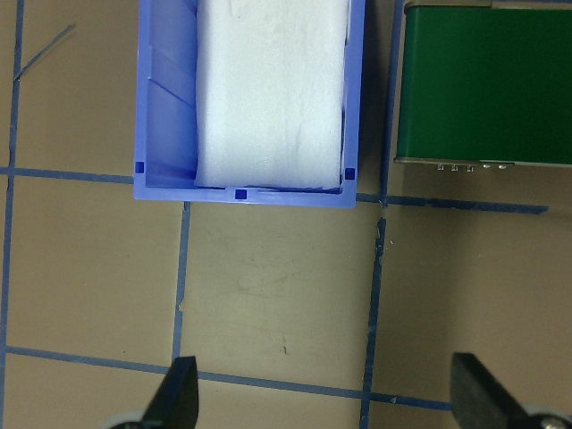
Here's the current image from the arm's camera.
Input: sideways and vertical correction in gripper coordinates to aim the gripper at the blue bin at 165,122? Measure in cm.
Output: left by 14 cm / up by 12 cm
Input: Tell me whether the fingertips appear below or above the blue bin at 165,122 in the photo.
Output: below
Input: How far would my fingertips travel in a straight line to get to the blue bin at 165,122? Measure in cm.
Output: approximately 32 cm
